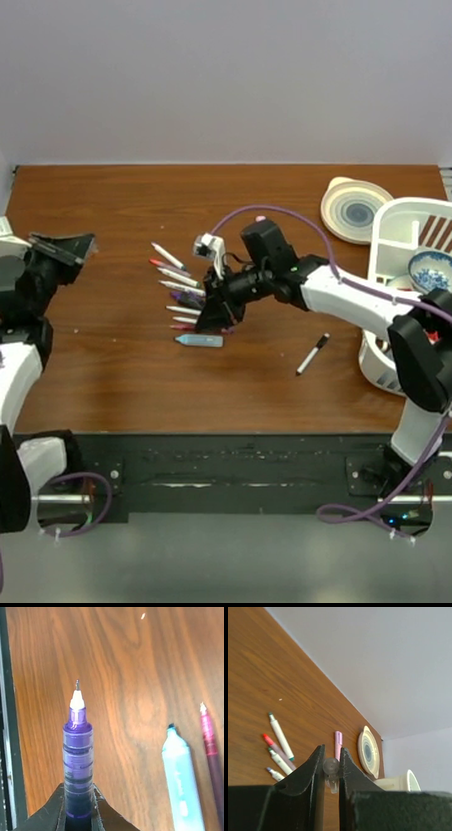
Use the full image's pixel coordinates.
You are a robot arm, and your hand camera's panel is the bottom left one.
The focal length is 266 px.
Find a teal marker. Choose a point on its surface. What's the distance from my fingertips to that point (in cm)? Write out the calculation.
Where the fingertips would meet: at (78, 789), depth ≈ 14.9 cm
Teal marker: at (182, 786), depth ≈ 22.2 cm
Forward = object depth - fingertip depth = 22.2 - 14.9 = 7.3 cm
Right of the fingertips ≈ 8.7 cm
Down from the fingertips ≈ 0.7 cm
Distance = √(forward² + right² + down²) = √(7.3² + 8.7² + 0.7²) = 11.4 cm
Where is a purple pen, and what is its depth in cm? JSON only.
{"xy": [78, 753], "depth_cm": 8.2}
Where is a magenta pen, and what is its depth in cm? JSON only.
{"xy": [214, 766], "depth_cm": 21.8}
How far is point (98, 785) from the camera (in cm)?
28.1
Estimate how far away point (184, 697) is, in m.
0.244
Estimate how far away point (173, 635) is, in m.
0.257
